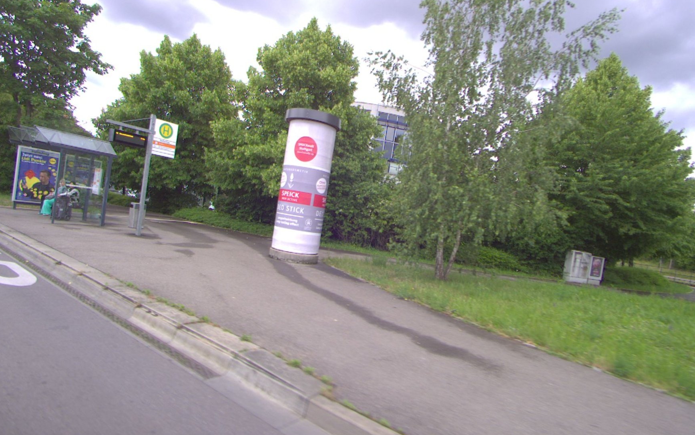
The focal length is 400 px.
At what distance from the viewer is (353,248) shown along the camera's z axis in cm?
1910

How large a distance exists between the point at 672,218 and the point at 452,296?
682 inches

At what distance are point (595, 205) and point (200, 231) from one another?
17321 millimetres

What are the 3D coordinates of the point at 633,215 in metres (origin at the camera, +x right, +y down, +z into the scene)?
(14.06, -0.10, 19.53)

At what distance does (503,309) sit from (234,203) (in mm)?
18358

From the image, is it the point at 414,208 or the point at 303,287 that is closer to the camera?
the point at 303,287

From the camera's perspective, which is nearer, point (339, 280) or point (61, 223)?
point (339, 280)

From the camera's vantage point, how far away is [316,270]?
10335 mm

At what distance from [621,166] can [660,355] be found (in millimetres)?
16818

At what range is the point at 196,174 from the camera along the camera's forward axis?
25.1 meters

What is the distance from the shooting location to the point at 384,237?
2010cm

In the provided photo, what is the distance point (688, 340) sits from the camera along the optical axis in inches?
234

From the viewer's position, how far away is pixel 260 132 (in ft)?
65.6

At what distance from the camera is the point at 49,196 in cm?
1384

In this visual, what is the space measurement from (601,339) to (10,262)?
9.93m

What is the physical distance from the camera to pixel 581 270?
19516 mm

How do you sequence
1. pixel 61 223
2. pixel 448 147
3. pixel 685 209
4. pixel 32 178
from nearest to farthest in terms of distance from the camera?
1. pixel 448 147
2. pixel 61 223
3. pixel 32 178
4. pixel 685 209

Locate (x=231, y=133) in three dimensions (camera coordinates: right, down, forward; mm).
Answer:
(-6185, -4282, 21107)

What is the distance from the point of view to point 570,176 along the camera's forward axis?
19946mm

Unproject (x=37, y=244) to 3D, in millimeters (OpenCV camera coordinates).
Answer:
(-6416, 542, 8114)

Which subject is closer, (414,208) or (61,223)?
(414,208)

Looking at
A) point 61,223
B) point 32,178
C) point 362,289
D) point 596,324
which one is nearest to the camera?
point 596,324

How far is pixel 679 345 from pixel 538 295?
143 inches
